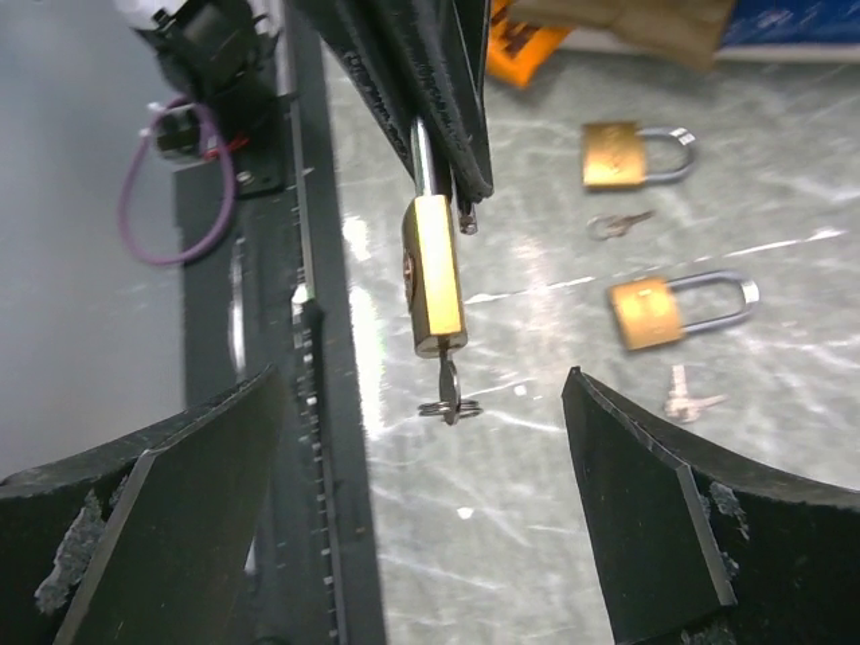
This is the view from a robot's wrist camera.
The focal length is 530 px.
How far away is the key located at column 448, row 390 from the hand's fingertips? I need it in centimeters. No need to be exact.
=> Approx. 3 centimetres
